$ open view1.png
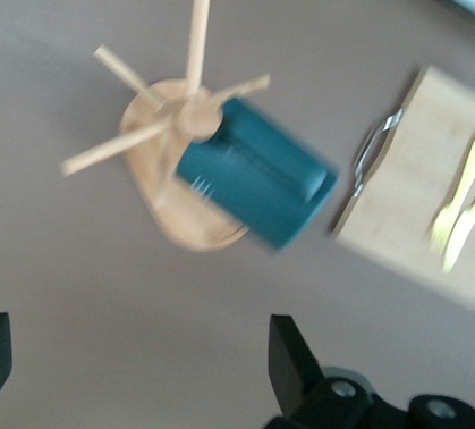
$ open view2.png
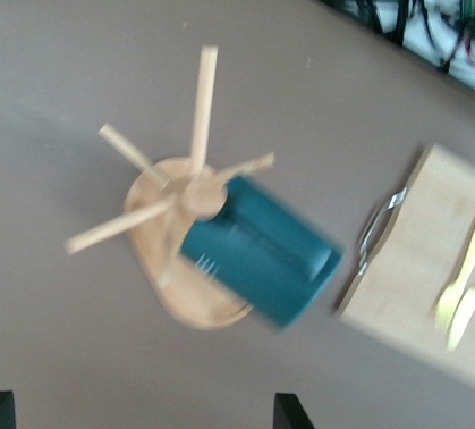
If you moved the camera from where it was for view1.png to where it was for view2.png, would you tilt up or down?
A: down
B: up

B

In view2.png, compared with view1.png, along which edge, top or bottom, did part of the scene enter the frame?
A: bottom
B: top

B

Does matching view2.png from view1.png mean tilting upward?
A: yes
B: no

A

